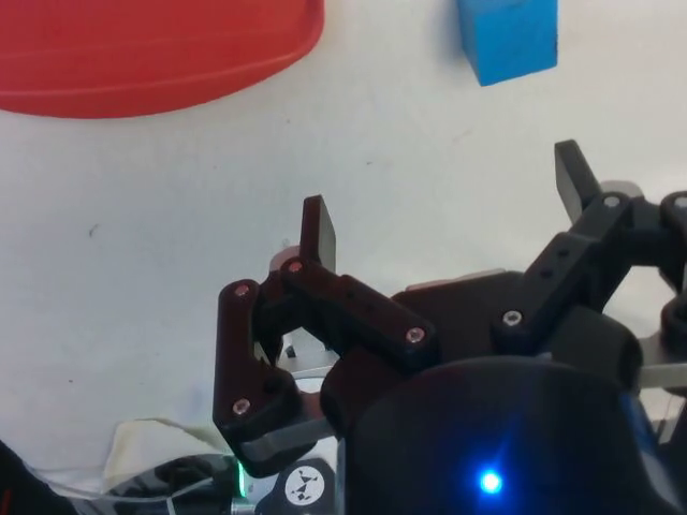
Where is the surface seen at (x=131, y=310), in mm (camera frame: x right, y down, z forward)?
(-195, 38, 598)

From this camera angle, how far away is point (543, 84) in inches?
18.50

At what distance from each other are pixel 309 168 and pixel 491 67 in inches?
6.38

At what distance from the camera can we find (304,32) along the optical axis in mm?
412

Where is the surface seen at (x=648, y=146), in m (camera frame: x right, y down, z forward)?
(0.240, -0.097, 0.521)

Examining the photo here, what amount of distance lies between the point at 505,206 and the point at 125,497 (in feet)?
1.98

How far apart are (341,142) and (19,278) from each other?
11.76 inches

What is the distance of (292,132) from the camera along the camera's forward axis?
47.8cm

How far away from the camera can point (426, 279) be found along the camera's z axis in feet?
1.99

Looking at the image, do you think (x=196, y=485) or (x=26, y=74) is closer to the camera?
(x=26, y=74)

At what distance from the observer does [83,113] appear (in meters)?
0.42

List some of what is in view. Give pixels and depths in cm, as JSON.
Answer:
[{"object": "blue cube", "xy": [507, 38], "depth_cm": 38.6}]

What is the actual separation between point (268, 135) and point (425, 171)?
12.7 centimetres

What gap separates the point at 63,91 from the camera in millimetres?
407

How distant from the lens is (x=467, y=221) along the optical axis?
0.56m

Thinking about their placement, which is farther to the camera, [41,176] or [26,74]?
[41,176]

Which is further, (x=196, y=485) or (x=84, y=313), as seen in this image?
(x=196, y=485)

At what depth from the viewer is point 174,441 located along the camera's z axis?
75.6 cm
